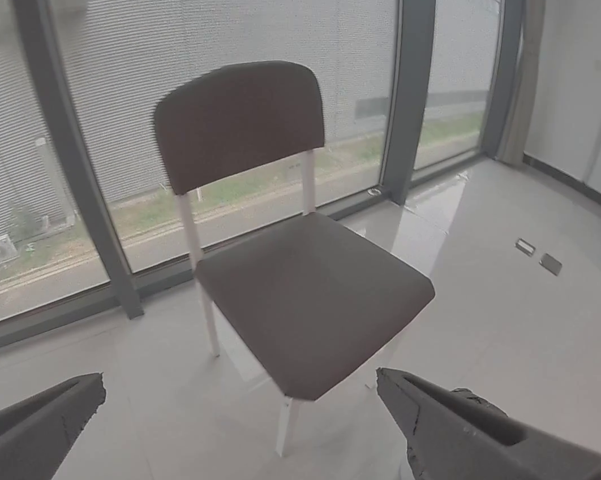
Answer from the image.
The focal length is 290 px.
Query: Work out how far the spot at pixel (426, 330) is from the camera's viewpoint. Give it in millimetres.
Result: 1033
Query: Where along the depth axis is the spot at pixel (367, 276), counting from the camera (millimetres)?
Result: 590
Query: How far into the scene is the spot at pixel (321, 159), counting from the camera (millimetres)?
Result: 1362
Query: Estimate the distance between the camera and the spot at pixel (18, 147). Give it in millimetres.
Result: 555
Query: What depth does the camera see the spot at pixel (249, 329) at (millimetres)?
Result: 474
